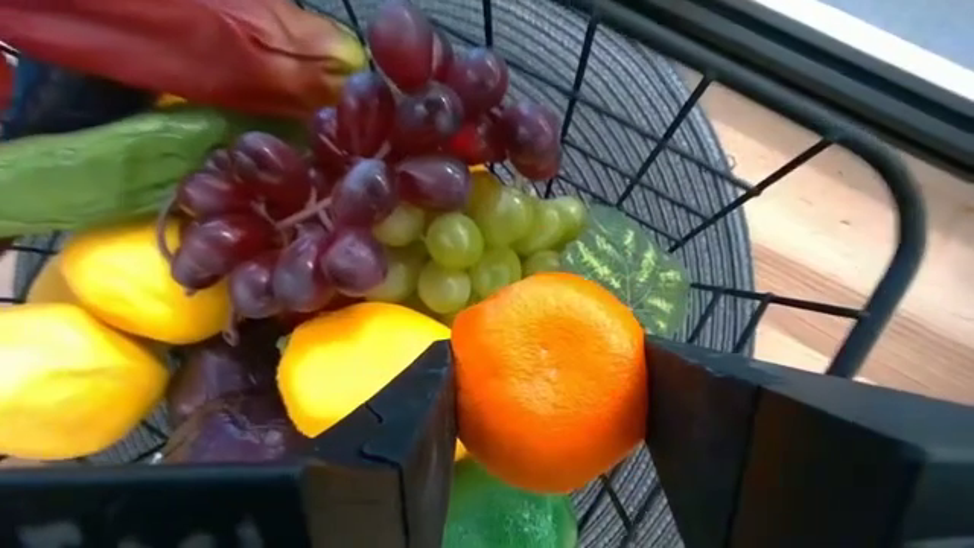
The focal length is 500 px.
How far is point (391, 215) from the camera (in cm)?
14.0
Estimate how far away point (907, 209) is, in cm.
10.3
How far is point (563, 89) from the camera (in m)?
0.225
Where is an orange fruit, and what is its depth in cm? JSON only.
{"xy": [550, 378], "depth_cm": 9.1}
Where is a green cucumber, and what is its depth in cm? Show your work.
Location: (105, 168)
Edges: (117, 123), (136, 215)
Size in the image = √((136 - 117)² + (215 - 123)²) = 94 px
Actual size ≈ 3.0 cm
Depth = focal length × actual size / size in the image = 500 × 3.0 / 94 = 16.0 cm
